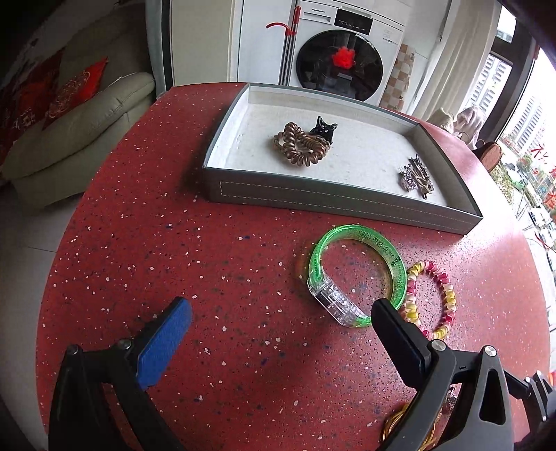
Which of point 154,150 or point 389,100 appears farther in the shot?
point 389,100

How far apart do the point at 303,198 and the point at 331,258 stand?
0.049 metres

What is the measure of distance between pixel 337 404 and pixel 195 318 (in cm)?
10.3

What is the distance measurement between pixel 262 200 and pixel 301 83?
3.755 ft

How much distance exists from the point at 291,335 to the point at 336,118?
0.292m

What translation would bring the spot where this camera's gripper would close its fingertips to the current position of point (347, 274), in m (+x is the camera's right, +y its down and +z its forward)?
(0.048, -0.008, 0.016)

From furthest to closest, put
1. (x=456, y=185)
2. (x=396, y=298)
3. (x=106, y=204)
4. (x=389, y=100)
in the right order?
(x=389, y=100) → (x=456, y=185) → (x=106, y=204) → (x=396, y=298)

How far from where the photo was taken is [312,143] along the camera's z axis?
197mm

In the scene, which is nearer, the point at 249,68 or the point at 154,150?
the point at 154,150

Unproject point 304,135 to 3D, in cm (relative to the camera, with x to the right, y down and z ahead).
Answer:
(2.6, -10.9, 21.1)

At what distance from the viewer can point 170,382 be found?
0.307ft

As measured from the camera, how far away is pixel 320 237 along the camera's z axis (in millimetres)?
161

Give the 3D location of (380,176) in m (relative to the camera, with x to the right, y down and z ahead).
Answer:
(0.109, -0.067, 0.209)

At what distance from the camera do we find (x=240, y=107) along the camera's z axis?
0.760 ft

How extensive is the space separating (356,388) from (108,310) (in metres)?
0.176

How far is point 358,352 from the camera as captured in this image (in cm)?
11.7

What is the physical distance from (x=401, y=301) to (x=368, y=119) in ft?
0.935

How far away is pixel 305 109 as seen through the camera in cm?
27.9

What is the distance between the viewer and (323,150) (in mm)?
187

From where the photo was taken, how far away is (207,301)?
125 mm

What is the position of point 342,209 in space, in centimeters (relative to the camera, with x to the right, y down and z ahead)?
(5.0, -2.2, 16.6)

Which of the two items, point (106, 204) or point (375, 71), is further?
point (375, 71)

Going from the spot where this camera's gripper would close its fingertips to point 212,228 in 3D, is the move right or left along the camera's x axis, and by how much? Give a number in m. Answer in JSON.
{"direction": "left", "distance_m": 0.051}

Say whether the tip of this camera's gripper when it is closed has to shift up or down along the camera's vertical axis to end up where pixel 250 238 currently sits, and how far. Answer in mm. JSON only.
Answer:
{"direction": "up", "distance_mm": 34}

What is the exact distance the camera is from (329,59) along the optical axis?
817mm

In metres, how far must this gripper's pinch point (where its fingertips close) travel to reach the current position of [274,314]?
0.014

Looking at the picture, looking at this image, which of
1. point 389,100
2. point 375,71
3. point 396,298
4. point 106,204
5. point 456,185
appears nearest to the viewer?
point 396,298
